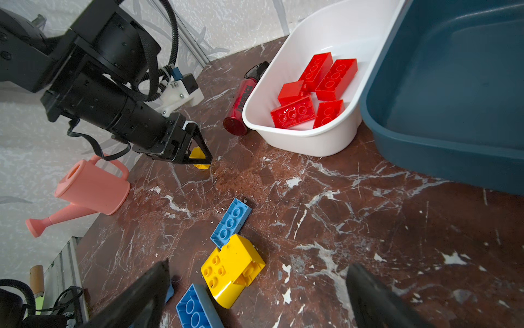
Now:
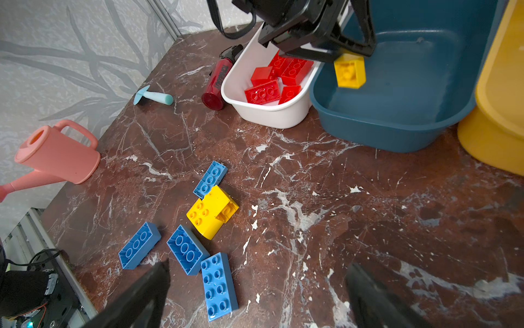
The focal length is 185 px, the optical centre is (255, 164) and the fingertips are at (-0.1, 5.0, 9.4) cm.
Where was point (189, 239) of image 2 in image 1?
[201, 308]
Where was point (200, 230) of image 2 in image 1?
[215, 295]
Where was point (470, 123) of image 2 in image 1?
out of view
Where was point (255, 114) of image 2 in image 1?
[283, 140]
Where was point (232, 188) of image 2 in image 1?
[257, 235]
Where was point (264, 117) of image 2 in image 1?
[295, 143]
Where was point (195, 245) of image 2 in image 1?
[207, 317]
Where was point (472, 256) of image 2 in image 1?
out of view
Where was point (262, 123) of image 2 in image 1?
[293, 151]
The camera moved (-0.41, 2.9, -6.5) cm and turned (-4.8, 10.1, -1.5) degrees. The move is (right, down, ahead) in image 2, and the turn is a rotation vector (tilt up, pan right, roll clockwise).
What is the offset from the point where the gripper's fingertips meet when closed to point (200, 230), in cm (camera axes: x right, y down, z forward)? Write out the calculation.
In image 1: (215, 295)
Lens distortion: small
With the camera's turn undone = (215, 295) rotated by (4.8, -10.1, 1.5) degrees = (179, 278)
Disparity in y = 278 - 230 = 48 px
Pixels from centre = 278 - 164 = 114 px
Depth = (focal length × move down - pixels from centre × move ahead) / disparity = (185 × 2.9 - 114 × (-6.5)) / 48 = (536.5 - (-741)) / 48 = 1277.5 / 48 = 26.6 cm
Right of the camera ≈ -7.9 cm
Down from the camera ≈ 8.8 cm
Offset = (right, down, depth) - fingertips = (-7.9, 8.8, 26.6) - (-0.1, 5.0, 9.4) = (-7.8, 3.8, 17.2) cm
Between the fingers? no
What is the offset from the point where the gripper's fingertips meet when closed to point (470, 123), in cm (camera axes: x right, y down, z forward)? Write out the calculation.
In image 1: out of view, so can't triangulate
Depth by eye ≈ 18.9 cm
Right of the camera ≈ 22.1 cm
Down from the camera ≈ -4.0 cm
Offset = (right, down, depth) - fingertips = (22.1, -4.0, 18.9) - (-0.1, 5.0, 9.4) = (22.2, -9.0, 9.5) cm
Between the fingers? no
